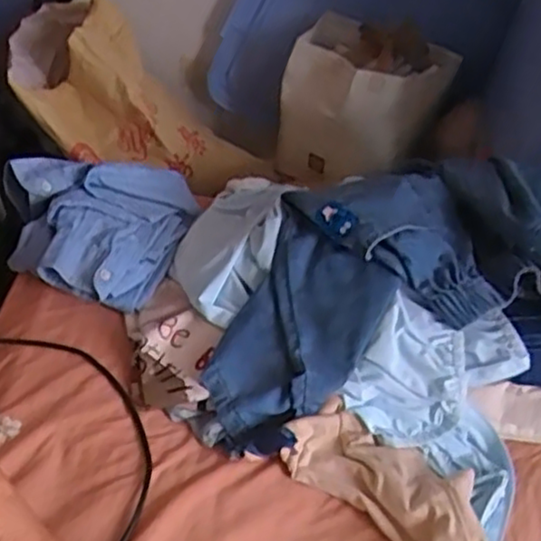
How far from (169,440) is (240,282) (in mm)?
162

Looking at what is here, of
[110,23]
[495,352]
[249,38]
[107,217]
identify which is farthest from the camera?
[249,38]

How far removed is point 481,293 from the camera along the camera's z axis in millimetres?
641

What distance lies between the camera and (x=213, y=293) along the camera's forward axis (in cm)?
67.8

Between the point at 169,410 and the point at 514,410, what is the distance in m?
0.309

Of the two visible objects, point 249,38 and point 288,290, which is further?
point 249,38

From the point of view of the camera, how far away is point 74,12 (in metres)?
1.034

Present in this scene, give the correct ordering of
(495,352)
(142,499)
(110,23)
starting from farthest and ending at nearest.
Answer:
(110,23)
(495,352)
(142,499)

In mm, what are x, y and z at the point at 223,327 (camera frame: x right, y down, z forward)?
(-43, 53, 666)

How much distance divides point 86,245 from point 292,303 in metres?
0.214

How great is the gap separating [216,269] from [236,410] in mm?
144

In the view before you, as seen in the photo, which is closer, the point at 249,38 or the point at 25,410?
the point at 25,410

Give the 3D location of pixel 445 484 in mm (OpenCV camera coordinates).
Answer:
(140, 171, 575)

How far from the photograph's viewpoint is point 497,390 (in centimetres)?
64.7

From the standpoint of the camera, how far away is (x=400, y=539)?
577mm

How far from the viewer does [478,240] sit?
669mm

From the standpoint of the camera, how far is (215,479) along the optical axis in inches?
23.32

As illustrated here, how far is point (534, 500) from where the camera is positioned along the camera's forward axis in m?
0.619

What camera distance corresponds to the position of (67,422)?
622 mm

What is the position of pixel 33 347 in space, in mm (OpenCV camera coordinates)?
(-221, 72, 670)

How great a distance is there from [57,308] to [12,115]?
0.496 m

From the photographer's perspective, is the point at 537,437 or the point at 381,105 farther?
the point at 381,105

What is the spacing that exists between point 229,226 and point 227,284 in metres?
0.124
